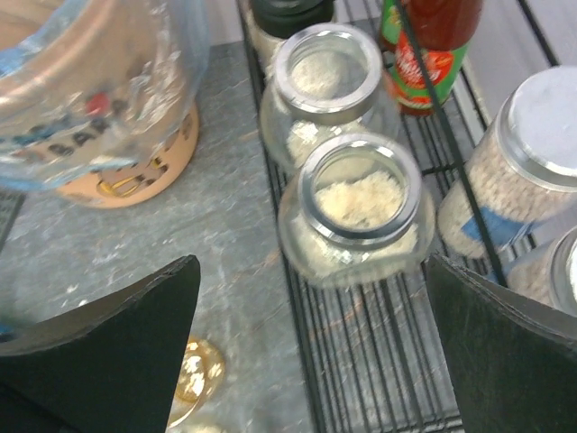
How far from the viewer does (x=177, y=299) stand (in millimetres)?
128

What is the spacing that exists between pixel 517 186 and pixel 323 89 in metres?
0.123

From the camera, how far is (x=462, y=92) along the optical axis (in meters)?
0.464

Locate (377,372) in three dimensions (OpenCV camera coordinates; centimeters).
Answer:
(9.3, 16.3, 40.2)

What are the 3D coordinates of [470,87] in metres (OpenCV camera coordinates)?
(0.224, -0.159, 0.463)

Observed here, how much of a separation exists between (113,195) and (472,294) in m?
0.431

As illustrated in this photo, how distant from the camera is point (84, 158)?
14.27 inches

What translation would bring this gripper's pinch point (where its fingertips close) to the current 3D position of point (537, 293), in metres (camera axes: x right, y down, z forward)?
(0.102, 0.017, 0.017)

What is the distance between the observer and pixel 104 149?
0.358m

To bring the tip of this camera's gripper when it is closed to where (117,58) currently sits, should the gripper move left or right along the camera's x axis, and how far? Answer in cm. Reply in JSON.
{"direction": "left", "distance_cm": 13.9}

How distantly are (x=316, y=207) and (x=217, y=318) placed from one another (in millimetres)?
284

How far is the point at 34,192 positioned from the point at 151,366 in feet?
1.734

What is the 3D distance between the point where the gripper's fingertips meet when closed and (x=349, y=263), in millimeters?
79

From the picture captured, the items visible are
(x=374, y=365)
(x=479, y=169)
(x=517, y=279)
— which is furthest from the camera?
(x=374, y=365)

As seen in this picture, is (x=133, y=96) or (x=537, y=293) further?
(x=133, y=96)

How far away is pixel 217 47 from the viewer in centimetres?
58.2

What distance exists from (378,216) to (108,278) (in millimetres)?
391

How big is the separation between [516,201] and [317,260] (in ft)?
0.375

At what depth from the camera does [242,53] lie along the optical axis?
0.571 metres

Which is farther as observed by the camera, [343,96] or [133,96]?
[133,96]

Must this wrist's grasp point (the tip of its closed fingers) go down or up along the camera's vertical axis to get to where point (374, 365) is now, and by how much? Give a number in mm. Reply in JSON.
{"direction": "down", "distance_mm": 140}

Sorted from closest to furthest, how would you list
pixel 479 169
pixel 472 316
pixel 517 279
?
pixel 472 316 → pixel 517 279 → pixel 479 169

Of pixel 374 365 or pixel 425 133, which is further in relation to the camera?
pixel 425 133

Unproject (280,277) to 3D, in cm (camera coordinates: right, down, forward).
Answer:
(-0.8, 7.1, 45.5)

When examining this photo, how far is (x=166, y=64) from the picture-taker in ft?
1.060

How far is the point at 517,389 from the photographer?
0.261 ft

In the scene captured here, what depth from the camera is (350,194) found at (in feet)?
0.691
